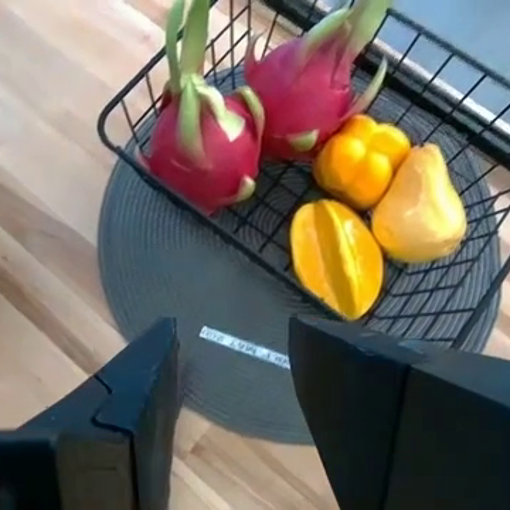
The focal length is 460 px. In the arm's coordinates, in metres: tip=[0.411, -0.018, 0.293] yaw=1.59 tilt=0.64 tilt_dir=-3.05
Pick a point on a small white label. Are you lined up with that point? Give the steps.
Small white label: pixel (244, 347)
Where the gripper would land if lowered vertically: (224, 373)
Error right in the image ~ 0.018 m
Error up in the image ~ 0.022 m
Image right, in the arm's axes = (cos(yaw), sin(yaw)) = (cos(1.59), sin(1.59)) = (-0.019, 1.000)
Image up, in the arm's axes = (-sin(yaw), cos(yaw)) = (-1.000, -0.019)
Move = error right * image right + error up * image up = 0.018 * (-0.019, 1.000) + 0.022 * (-1.000, -0.019) = (-0.022, 0.018) m
New position = tip + move = (0.411, -0.018) + (-0.022, 0.018) = (0.389, 0.000) m
Distance to move = sqrt((-0.022)**2 + 0.018**2) = 0.028 m
Lined up (within 0.02 m)? 0.028 >= 0.02, so no
